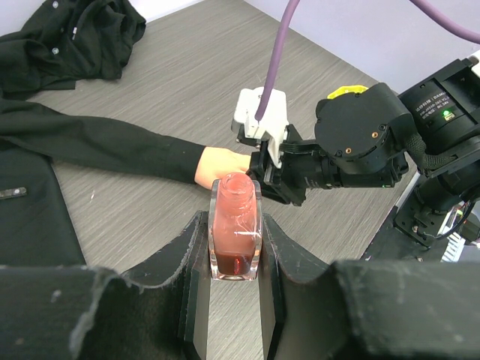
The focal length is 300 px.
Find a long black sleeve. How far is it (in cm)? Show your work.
Position in the image: (100, 142)
Edges: (93, 167), (103, 117)
Apparent size = sqrt((103 - 93)^2 + (167 - 117)^2) = 51 px
Actual size: about 8.0 cm
Distance = focal length * actual size / apparent size = 300 * 8.0 / 51 = 47.1 cm
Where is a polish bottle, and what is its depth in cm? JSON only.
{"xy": [235, 202], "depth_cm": 10.7}
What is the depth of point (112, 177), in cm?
47.6
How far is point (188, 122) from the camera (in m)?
0.56
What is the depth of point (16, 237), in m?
0.40
